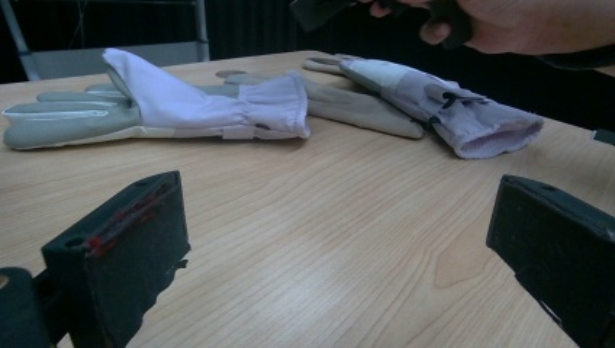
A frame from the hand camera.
From the camera, how far is the spot at pixel <319, 237> in centimeters?
=> 18.8 cm
What's the spatial distance between the spot at pixel <115, 112> and the spot at pixel <438, 38> in centimeters?
=> 28.1 cm
From where the camera stands, is the spot at pixel <554, 200> or the spot at pixel <115, 112> closer?
=> The spot at pixel <554, 200>
Answer this for the image: the spot at pixel <493, 326> closer to the camera than the spot at pixel <376, 228>?
=> Yes
